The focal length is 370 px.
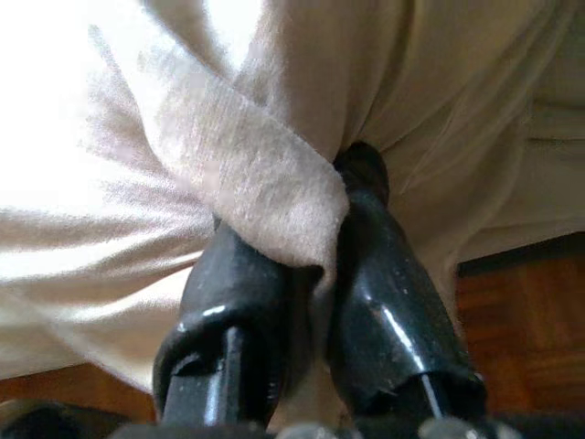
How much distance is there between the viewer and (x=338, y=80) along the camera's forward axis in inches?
2.84

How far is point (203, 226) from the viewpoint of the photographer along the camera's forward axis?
9.0 cm

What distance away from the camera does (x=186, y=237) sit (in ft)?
0.301

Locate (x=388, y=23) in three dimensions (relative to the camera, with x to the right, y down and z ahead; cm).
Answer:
(1.9, -4.0, 7.6)

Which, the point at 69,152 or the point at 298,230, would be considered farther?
the point at 69,152

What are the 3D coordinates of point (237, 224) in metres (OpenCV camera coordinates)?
(-0.008, 0.001, 0.055)

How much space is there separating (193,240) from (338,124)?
0.148ft

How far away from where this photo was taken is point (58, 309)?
114 mm

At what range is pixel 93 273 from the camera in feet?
0.330

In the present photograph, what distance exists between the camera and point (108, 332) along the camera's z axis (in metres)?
0.111

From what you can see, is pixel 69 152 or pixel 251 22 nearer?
pixel 251 22

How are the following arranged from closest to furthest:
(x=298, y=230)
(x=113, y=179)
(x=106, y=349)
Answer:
1. (x=298, y=230)
2. (x=113, y=179)
3. (x=106, y=349)

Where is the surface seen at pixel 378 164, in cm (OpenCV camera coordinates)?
(2.0, -1.2, 8.7)

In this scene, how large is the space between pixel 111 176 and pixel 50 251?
32 millimetres

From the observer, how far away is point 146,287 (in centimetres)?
10.0

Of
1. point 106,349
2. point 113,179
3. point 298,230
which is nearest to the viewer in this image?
point 298,230

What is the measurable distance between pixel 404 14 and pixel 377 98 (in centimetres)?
1.8

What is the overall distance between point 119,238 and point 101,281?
0.015 metres

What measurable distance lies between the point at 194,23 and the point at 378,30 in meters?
0.037

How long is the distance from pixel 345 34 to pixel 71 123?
0.074 metres

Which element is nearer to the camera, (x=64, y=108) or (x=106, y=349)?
(x=64, y=108)

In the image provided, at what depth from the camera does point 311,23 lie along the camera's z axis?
2.49 inches

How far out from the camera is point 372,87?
0.265 feet
